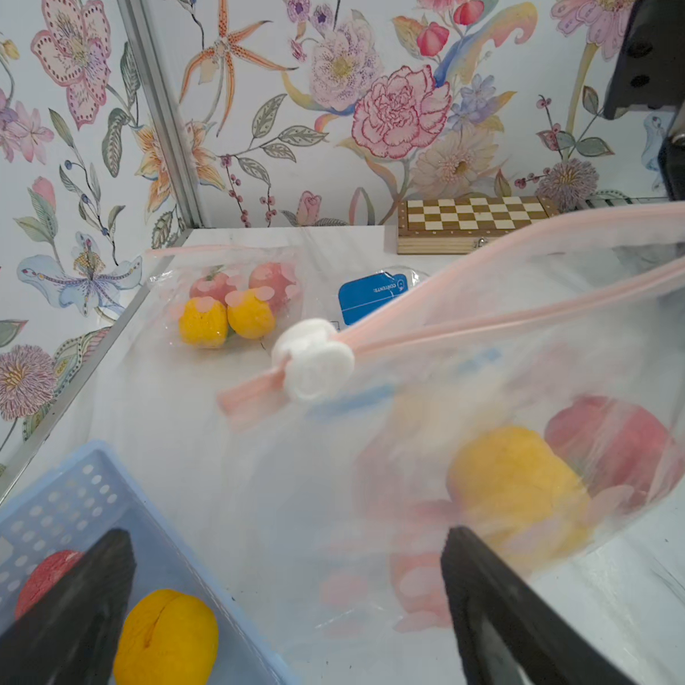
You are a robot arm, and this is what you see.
Swinging the camera to the left, is the yellow fruit at column 204, row 326 lost from view earlier or later than the middle of the current shot?
[A] earlier [B] later
=> B
To tow the yellow fruit at column 204, row 326 further from the centre of the photo, which side of it should the rope be tied to, right or left?
[A] right [B] left
=> B
